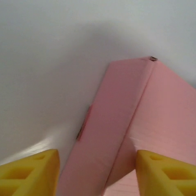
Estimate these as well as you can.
Q1. Could you work out the distance between the box seen at (115, 123) and pixel (106, 35)?
A1. 0.068m.

Q2. Guess how far the box seen at (115, 123) is from the lens.
A2. 0.097m.

Q3. Distance from camera to pixel (179, 166): does it exceed 0.2m? Answer yes or no.
A3. No.

Q4. Work out how far pixel (106, 35) is from the camera's viewpoint.
A4. 0.122m.

Q5. Find the depth of pixel (154, 104).
A5. 0.097m.

